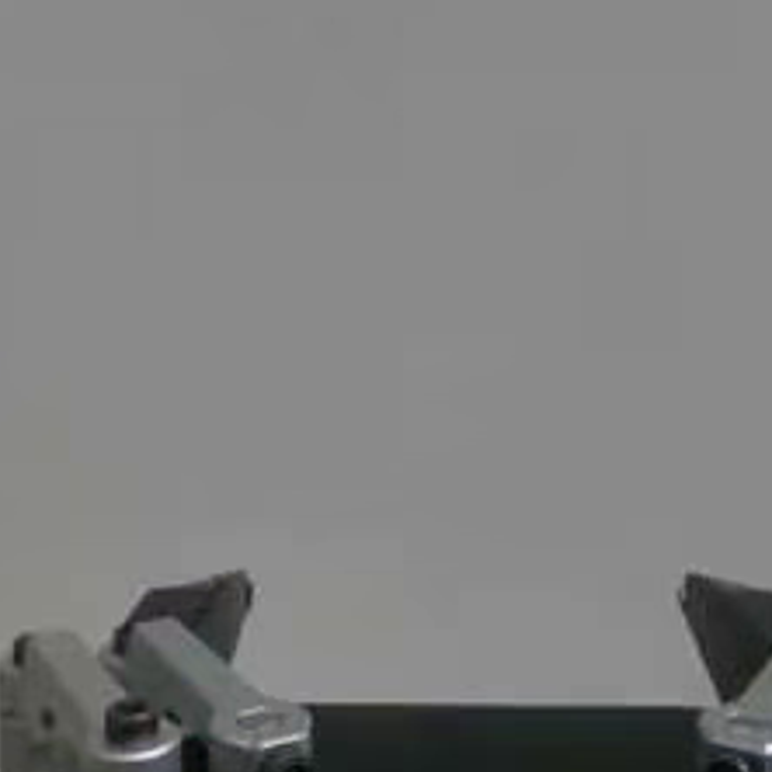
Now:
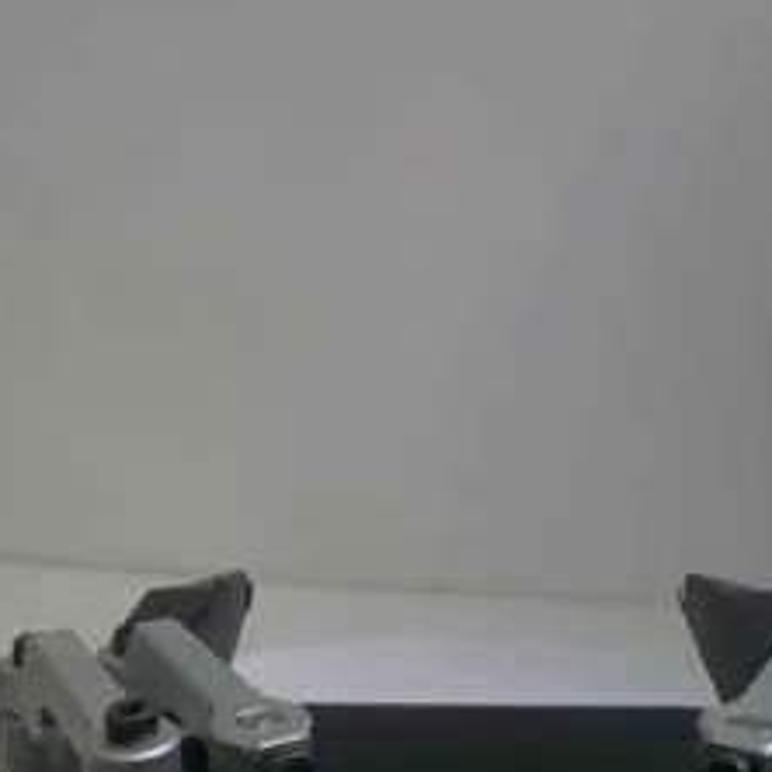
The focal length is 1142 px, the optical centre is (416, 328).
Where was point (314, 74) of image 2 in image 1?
[556, 404]
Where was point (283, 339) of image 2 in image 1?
hidden
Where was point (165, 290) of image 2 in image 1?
[341, 637]
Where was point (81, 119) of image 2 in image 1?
[270, 415]
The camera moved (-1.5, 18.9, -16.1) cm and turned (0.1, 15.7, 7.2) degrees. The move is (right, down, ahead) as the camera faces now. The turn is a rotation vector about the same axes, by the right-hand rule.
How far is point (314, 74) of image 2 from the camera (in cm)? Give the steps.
Match in image 1: (556, 404)
Lens distortion: small
With the camera's turn undone = (556, 404) rotated by (-0.1, -15.7, -7.2) degrees = (251, 408)
Shift in y = 408 - 74 = 334 px
Pixels from centre = 408 - 328 = 80 px
Depth = (focal length * move down - pixels from centre * move ahead) / shift = (1142 * 18.9 - 80 * (-16.1)) / 334 = (21583.8 - (-1288)) / 334 = 22871.8 / 334 = 68.5 cm
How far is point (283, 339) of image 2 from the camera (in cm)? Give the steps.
Match in image 1: hidden, so can't triangulate
Depth by eye: about 69.5 cm
